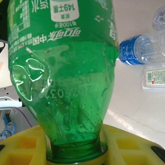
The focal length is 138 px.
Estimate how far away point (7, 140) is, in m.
0.068
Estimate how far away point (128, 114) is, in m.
0.346
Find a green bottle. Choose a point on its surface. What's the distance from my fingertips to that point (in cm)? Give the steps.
Where the fingertips would meet: pixel (78, 130), depth ≈ 9.4 cm
Green bottle: pixel (66, 85), depth ≈ 6.2 cm
Forward = object depth - fingertip depth = 6.2 - 9.4 = -3.2 cm
Right of the fingertips ≈ -0.6 cm
Down from the fingertips ≈ -3.2 cm
Distance = √(forward² + right² + down²) = √((-3.2)² + (-0.6)² + (-3.2)²) = 4.6 cm
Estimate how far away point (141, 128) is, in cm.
32.3
